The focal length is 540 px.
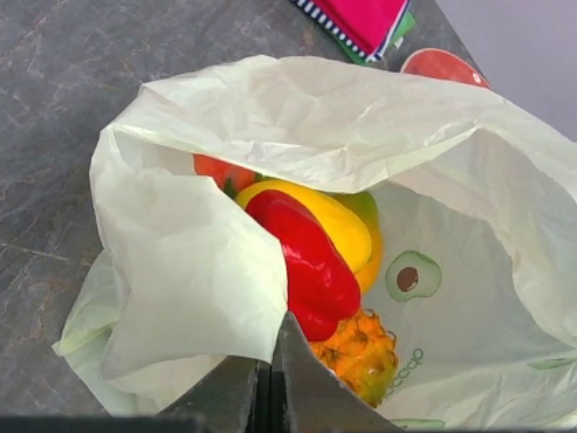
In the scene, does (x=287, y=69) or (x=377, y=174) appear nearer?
(x=377, y=174)

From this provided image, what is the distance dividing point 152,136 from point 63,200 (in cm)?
23.2

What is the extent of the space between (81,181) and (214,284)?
30.3cm

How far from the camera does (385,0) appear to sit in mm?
627

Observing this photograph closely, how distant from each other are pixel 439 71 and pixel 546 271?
1.449 ft

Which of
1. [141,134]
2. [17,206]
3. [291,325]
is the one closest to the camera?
[291,325]

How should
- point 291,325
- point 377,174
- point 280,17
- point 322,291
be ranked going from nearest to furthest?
1. point 291,325
2. point 377,174
3. point 322,291
4. point 280,17

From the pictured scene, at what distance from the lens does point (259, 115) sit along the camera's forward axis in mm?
238

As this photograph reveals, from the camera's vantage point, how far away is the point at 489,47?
795 mm

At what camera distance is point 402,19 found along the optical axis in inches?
26.52

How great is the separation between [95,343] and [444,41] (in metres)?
0.612

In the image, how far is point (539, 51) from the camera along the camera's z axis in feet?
2.493

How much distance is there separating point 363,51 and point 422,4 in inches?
8.18

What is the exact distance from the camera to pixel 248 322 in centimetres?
12.3

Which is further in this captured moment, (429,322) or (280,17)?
(280,17)

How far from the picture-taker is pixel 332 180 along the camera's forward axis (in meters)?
0.233

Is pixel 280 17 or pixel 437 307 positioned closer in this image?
pixel 437 307

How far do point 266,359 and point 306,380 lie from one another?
0.016 m

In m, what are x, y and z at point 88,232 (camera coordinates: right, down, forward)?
(-0.147, 0.012, 0.390)

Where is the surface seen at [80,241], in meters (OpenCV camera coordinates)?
(-0.151, 0.018, 0.385)

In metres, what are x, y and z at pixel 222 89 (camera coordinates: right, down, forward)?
(-0.029, -0.055, 0.240)

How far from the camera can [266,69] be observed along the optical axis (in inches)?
10.51

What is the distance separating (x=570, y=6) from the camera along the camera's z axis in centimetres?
71.2
